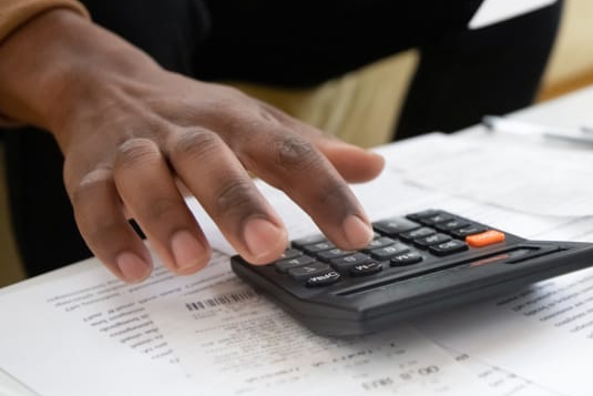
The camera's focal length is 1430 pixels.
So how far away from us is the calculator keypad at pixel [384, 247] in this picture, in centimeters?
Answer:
65.9 centimeters
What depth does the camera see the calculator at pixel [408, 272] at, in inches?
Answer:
24.9 inches
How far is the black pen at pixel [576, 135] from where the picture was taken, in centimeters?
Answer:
93.5 centimeters
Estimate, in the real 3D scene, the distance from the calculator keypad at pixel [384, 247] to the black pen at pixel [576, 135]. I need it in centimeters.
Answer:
30.2 centimeters
